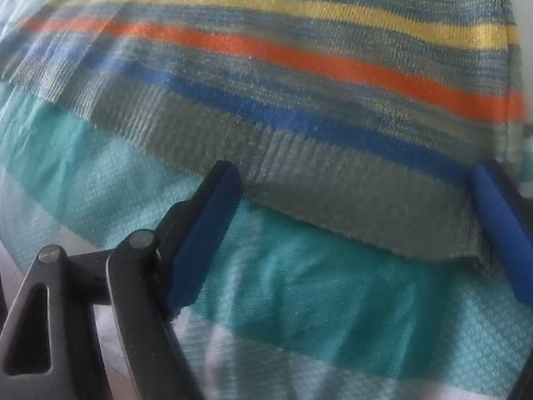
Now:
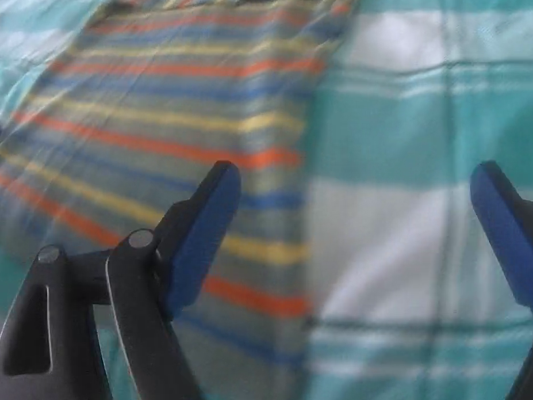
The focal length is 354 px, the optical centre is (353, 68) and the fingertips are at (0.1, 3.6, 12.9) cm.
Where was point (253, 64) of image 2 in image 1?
out of view
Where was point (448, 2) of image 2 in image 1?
out of view
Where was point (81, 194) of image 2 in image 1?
[169, 5]
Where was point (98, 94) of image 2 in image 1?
out of view
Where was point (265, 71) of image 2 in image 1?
out of view
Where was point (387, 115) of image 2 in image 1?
out of view
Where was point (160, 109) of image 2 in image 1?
out of view
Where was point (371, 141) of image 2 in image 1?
out of view
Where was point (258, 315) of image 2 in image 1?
[467, 115]
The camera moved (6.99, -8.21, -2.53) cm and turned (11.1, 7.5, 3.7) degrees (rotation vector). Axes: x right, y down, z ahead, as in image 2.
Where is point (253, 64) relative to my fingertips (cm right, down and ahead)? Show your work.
Same point in image 1: out of view, so can't triangulate
Depth by eye ~ 26.2 cm
Right of the camera ~ -7.6 cm
Down from the camera ~ -0.3 cm
Offset = (right, down, depth) - fingertips = (-7.6, -0.3, 26.2) - (0.1, 3.6, 12.9) = (-7.7, -3.9, 13.3) cm
Between the fingers? no
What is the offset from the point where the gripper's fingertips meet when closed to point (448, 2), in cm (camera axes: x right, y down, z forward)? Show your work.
Same point in image 1: out of view, so can't triangulate
Depth by eye ~ 30.9 cm
Right of the camera ~ 8.7 cm
Down from the camera ~ -6.1 cm
Offset = (right, down, depth) - fingertips = (8.7, -6.1, 30.9) - (0.1, 3.6, 12.9) = (8.6, -9.7, 18.0) cm
Between the fingers? no
